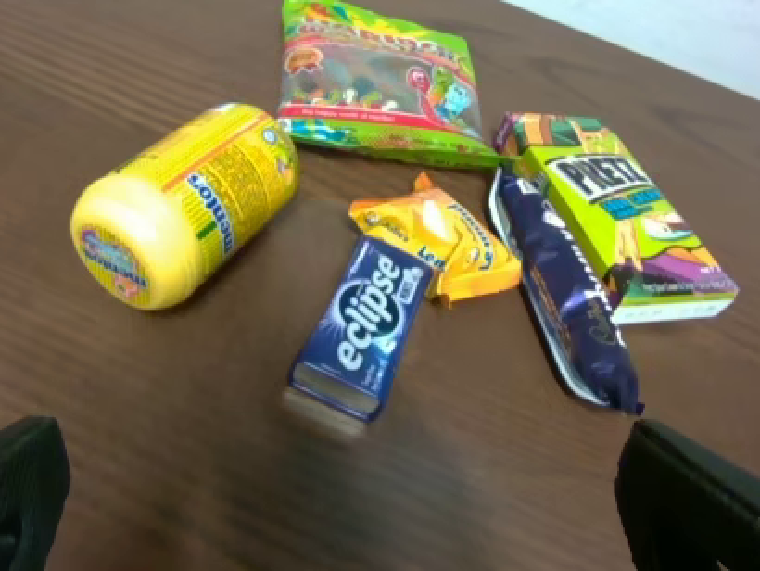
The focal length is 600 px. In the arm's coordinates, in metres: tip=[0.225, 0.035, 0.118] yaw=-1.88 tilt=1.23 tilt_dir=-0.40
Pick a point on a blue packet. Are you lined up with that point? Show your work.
Blue packet: at (347, 358)
Spot straight below the gripper: below the image
Gap right in the image ~ 0.032 m
Gap up in the image ~ 0.088 m
Image right, in the arm's axes = (cos(yaw), sin(yaw)) = (cos(-1.88), sin(-1.88)) = (-0.304, -0.953)
Image up, in the arm's axes = (-sin(yaw), cos(yaw)) = (0.953, -0.304)
Move = gap right * image right + gap up * image up = 0.032 * (-0.304, -0.953) + 0.088 * (0.953, -0.304) = (0.074, -0.057) m
Goal = tip + move = (0.225, 0.035) + (0.074, -0.057) = (0.299, -0.022) m
Length of the move = sqrt(0.074**2 + (-0.057)**2) = 0.093 m
Lined up (within 0.02 m)? 0.093 >= 0.02, so no
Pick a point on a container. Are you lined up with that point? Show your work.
Container: at (171, 212)
Spot straight below the gripper: below the image
Gap right in the image ~ -0.043 m
Gap up in the image ~ 0.119 m
Image right, in the arm's axes = (cos(yaw), sin(yaw)) = (cos(-1.88), sin(-1.88)) = (-0.304, -0.953)
Image up, in the arm's axes = (-sin(yaw), cos(yaw)) = (0.953, -0.304)
Move = gap right * image right + gap up * image up = -0.043 * (-0.304, -0.953) + 0.119 * (0.953, -0.304) = (0.126, 0.005) m
Goal = tip + move = (0.225, 0.035) + (0.126, 0.005) = (0.351, 0.040) m
Length of the move = sqrt(0.126**2 + 0.005**2) = 0.126 m
Lined up (within 0.02 m)? 0.126 >= 0.02, so no
